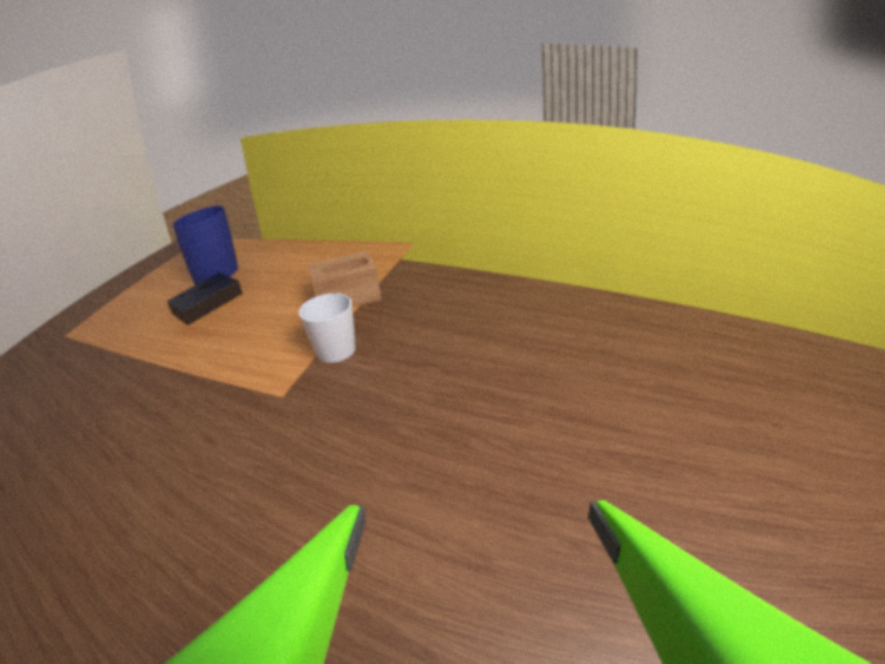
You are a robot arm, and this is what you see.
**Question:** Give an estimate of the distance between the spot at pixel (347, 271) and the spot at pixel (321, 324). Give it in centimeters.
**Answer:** About 13.6 centimetres

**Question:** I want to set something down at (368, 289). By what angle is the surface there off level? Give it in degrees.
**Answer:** About 90 degrees

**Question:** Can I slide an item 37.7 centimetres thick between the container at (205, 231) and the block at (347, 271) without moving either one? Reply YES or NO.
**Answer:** NO

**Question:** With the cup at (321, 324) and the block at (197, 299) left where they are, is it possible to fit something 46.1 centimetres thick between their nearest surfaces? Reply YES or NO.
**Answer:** NO

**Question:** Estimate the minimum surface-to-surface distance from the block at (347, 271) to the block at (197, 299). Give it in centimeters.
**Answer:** About 14.0 centimetres

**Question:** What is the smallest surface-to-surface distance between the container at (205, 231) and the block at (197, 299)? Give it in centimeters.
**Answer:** About 1.8 centimetres

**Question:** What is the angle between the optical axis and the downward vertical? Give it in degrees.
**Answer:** About 56 degrees

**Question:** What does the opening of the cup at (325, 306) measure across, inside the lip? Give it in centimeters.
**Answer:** About 5.9 centimetres

